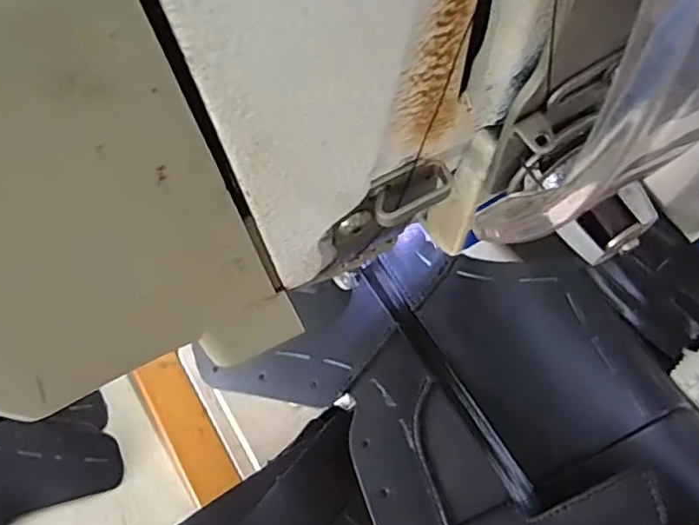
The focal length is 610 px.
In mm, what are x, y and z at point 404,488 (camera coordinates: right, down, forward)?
(23, 92, 238)

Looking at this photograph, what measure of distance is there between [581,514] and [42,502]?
1.224 feet

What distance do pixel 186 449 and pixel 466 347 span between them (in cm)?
23.7

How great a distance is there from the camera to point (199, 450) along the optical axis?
1.385 ft

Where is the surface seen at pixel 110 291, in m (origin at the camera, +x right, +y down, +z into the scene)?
(-0.050, 0.007, 0.132)

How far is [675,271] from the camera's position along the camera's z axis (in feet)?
1.411

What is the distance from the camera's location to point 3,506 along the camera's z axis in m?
0.423

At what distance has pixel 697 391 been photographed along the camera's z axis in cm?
41.1

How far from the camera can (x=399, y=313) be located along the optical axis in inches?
10.16

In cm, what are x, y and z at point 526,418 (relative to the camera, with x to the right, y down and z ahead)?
(8.1, 7.2, 26.7)

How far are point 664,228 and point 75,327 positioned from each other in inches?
16.95

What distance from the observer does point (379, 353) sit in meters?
0.257

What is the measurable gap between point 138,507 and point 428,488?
271 millimetres

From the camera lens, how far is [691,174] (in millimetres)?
408

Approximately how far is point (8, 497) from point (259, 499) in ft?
0.609

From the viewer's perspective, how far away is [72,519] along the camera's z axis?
0.422 m

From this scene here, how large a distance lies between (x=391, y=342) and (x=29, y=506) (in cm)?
32.1

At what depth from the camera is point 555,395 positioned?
26.6 centimetres
